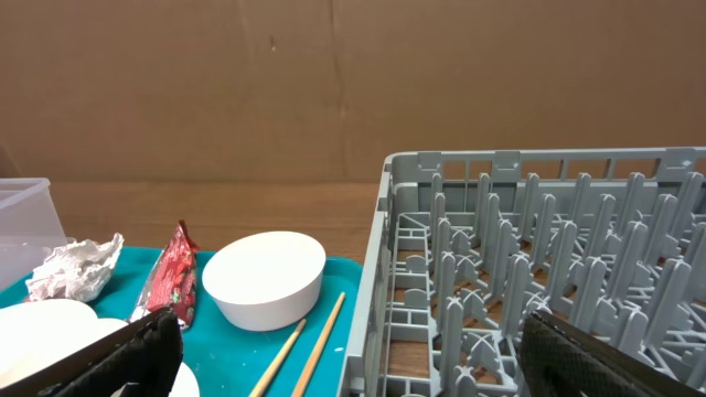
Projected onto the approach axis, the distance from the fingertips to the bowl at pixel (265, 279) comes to 23 centimetres.
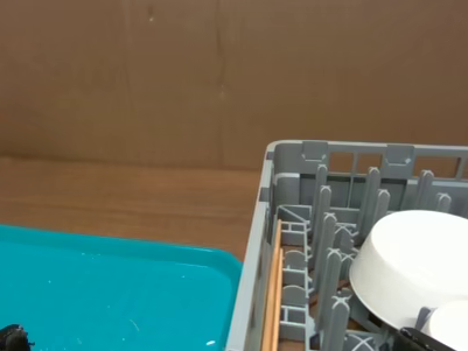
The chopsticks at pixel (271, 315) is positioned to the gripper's right.
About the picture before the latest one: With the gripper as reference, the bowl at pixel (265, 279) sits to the left.
